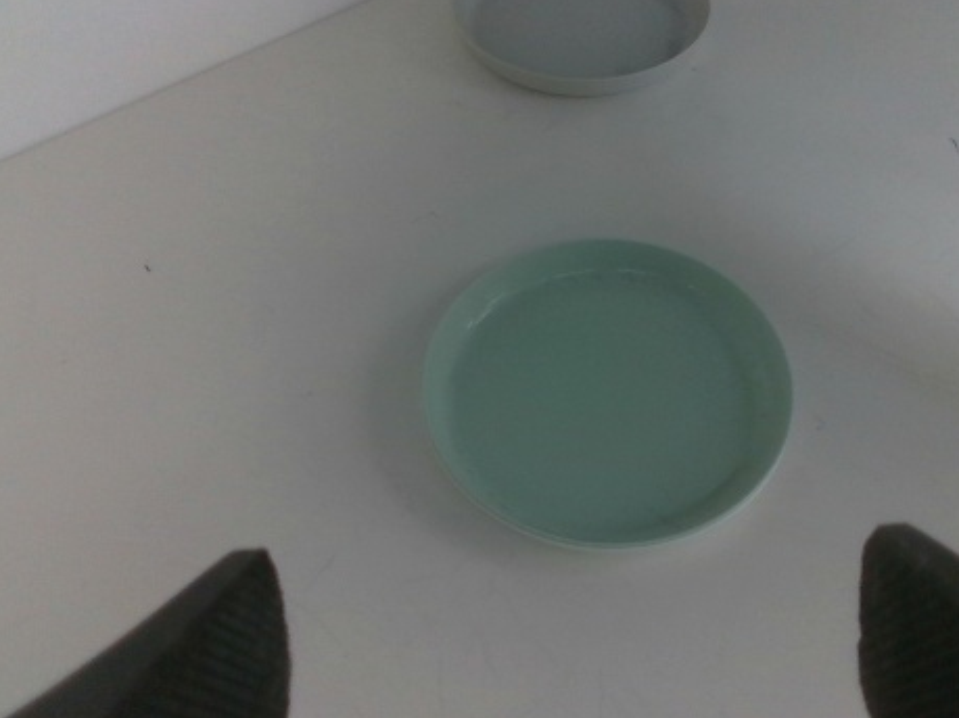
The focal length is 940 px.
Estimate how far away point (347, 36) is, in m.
0.71
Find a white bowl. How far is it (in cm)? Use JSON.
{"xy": [573, 40], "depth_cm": 71.4}
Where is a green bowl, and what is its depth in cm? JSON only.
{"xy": [609, 385], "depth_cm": 48.7}
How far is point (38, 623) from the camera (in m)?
0.42
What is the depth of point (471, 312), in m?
0.51
